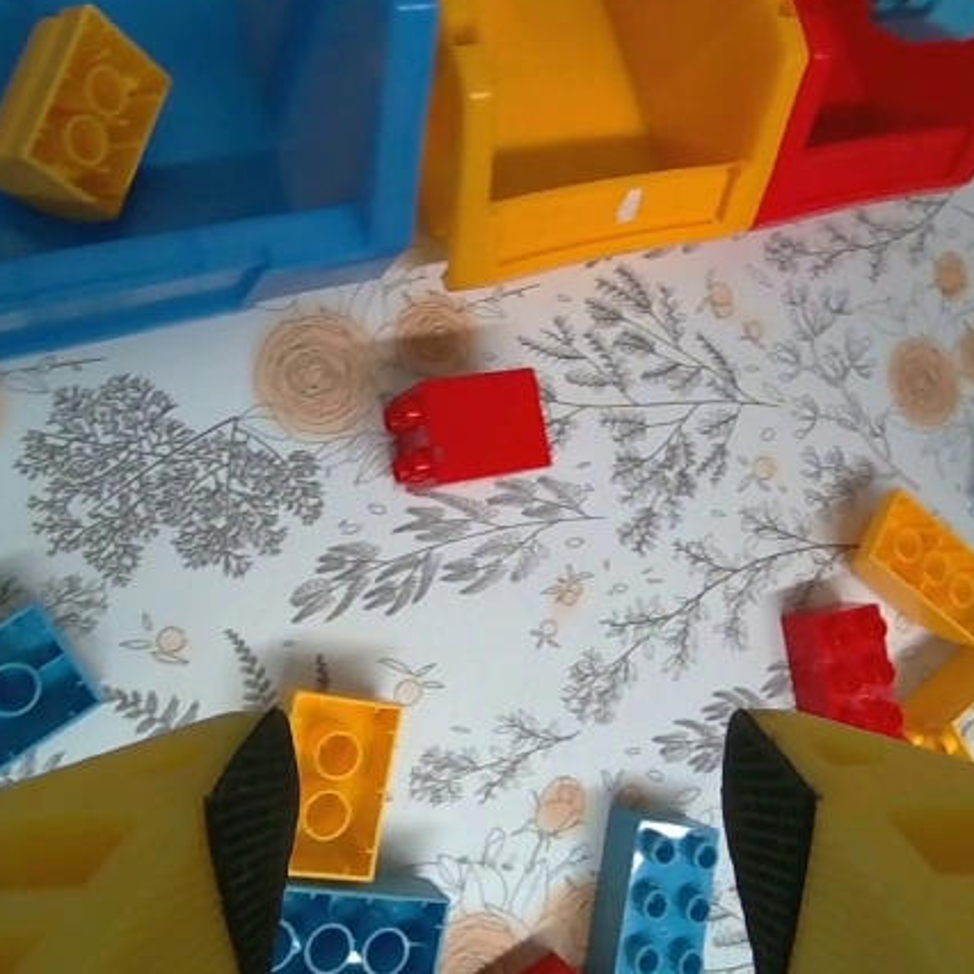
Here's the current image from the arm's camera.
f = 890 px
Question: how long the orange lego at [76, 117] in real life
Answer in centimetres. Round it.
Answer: I'd put the orange lego at [76, 117] at 5 centimetres.

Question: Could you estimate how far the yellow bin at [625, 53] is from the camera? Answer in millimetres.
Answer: Depth: 342 millimetres.

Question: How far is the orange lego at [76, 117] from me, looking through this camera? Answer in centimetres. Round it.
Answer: Maybe 24 centimetres.

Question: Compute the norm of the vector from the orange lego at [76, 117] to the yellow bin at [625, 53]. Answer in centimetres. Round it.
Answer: Close to 20 centimetres.

